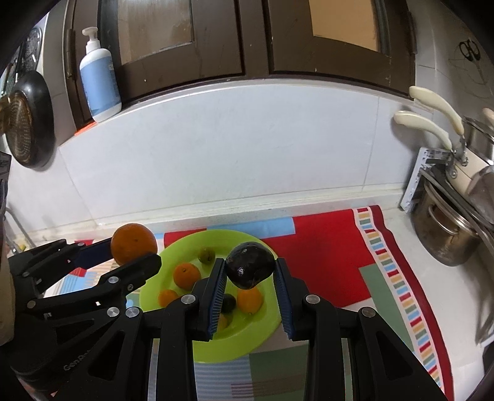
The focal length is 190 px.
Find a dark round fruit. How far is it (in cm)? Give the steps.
Pixel: (251, 262)
Edge pixels: (228, 278), (268, 250)
Apparent span = sqrt((268 - 228)**2 + (278 - 250)**2) = 49 px
Physical span ~ 3.0 cm
Depth = focal length * physical span / apparent span = 190 * 3.0 / 49 = 11.6 cm
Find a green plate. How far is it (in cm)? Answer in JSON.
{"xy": [247, 332], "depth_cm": 19.7}
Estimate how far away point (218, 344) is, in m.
0.185
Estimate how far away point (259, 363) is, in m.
0.174
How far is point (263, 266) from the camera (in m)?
0.109
